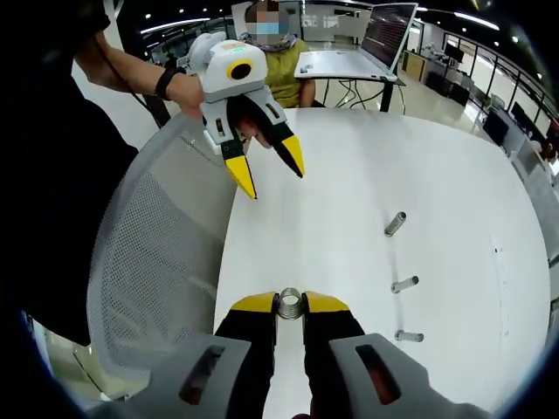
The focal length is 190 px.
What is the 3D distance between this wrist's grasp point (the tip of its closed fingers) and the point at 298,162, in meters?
0.14

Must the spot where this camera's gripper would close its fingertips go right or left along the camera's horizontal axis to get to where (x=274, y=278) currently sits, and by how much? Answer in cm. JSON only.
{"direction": "left", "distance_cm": 2.2}

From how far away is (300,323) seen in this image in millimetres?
216

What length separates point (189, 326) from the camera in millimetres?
231

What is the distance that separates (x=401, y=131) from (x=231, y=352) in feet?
1.89

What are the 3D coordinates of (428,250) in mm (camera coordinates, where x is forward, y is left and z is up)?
(244, -240, -62)

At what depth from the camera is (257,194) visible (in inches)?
13.22

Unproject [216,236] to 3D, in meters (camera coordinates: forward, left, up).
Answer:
(0.341, 0.139, -0.044)

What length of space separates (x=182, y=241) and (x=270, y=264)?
157 millimetres

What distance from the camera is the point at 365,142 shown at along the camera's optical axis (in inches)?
15.44

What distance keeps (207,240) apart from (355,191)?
29.0cm

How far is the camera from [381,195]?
309 mm

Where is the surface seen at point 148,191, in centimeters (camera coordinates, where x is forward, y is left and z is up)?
(22.2, 21.2, 3.3)

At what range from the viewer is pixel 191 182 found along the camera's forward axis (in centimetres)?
30.7

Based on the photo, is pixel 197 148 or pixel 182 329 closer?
pixel 182 329

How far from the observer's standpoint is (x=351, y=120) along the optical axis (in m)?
0.45

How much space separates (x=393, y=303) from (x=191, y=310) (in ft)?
1.03

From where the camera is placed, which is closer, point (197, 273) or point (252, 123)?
point (252, 123)

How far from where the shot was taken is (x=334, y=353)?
0.161 feet

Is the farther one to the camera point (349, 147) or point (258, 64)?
point (349, 147)

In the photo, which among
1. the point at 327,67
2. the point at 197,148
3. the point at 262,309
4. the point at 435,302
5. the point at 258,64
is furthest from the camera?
the point at 327,67

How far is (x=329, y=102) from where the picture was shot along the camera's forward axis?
1.89 meters

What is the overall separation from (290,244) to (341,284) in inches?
3.82

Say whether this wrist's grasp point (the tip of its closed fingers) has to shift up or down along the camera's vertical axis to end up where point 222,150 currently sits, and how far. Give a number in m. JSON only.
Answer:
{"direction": "up", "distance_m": 0.127}

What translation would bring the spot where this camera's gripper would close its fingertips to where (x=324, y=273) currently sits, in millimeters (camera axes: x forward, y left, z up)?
(124, -49, -24)

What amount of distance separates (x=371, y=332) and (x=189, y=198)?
36.4 cm

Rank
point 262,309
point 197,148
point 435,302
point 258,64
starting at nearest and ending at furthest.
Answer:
point 262,309 → point 258,64 → point 435,302 → point 197,148
